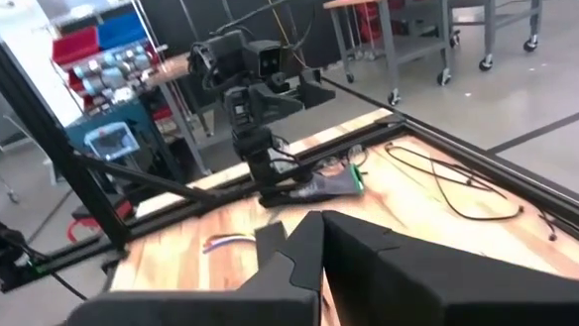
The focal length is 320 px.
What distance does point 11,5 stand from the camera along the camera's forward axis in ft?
13.477

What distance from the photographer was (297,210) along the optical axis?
685 mm

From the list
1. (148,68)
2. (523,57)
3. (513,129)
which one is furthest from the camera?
(523,57)

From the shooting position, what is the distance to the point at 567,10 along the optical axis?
4.078m

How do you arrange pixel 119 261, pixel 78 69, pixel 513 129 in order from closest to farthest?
pixel 119 261 → pixel 513 129 → pixel 78 69

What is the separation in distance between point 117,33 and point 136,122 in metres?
1.668

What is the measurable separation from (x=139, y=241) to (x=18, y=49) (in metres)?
4.936

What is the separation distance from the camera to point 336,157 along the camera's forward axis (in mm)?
806

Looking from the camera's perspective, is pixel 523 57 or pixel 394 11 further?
pixel 394 11

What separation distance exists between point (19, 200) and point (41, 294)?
8.620 feet

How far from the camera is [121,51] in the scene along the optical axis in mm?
2874

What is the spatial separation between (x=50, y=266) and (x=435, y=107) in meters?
2.984

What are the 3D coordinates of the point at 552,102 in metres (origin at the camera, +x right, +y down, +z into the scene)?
(1.970, -0.452, 2.400)

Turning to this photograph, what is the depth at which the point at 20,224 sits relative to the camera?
337.3 centimetres

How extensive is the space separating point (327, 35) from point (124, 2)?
2723 millimetres

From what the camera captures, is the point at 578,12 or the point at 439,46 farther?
the point at 578,12

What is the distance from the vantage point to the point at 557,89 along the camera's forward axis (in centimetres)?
255.8

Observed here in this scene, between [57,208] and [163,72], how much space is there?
6.717 ft

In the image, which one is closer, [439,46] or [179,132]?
[179,132]

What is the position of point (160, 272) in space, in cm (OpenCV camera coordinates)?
(-25.9, 22.1, 64.1)

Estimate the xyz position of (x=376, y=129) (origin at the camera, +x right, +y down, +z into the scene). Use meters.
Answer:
(0.232, -0.090, 0.865)

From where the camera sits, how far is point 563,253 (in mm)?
414

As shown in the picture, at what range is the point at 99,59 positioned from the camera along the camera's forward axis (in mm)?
2664
